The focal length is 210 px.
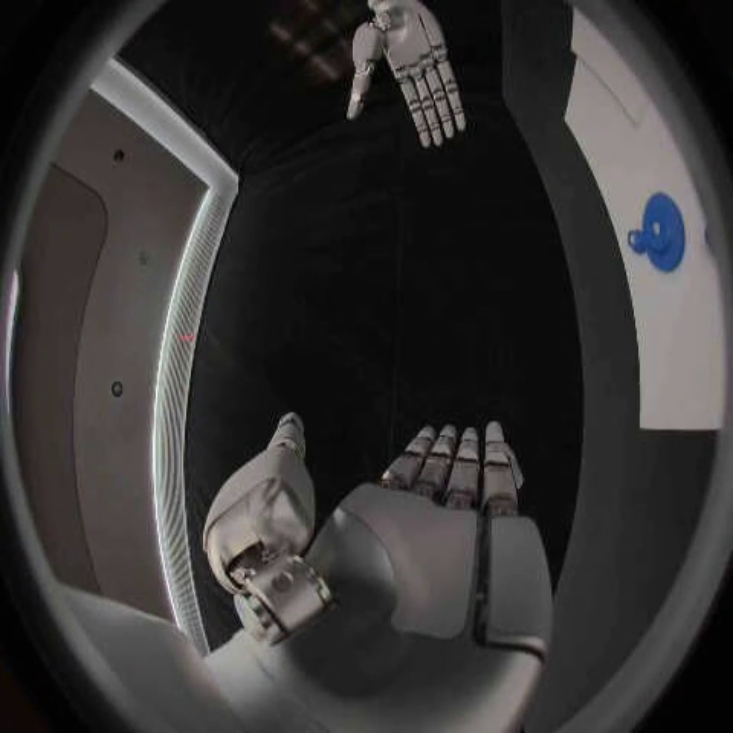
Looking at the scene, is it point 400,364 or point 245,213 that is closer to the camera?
point 400,364

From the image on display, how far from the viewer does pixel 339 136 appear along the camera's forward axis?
82.3cm

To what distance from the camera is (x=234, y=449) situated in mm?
847

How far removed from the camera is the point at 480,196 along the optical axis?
54.9cm

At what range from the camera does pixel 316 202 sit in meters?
0.810

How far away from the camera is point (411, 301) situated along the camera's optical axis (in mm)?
610

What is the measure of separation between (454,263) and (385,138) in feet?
2.030

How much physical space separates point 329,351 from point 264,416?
1.205 ft

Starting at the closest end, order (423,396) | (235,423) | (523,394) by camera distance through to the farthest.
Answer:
(523,394), (423,396), (235,423)

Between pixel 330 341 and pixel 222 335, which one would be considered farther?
pixel 222 335

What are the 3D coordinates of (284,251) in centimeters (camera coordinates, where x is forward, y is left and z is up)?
(84.4, 38.8, 42.1)

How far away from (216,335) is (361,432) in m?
0.990

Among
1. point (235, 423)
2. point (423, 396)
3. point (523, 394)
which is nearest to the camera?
point (523, 394)

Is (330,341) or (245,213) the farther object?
(245,213)

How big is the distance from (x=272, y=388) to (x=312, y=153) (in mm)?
1016

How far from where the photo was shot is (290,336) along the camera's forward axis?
769mm

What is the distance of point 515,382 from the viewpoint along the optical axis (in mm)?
427

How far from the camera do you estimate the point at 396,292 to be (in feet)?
2.071

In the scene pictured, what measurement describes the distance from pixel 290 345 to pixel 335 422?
301mm

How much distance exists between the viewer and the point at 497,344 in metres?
0.480

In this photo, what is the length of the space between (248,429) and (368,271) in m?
0.740

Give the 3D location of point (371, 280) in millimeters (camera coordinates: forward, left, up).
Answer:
(666, -6, 230)

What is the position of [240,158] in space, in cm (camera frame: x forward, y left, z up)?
(104.3, 94.7, 122.3)
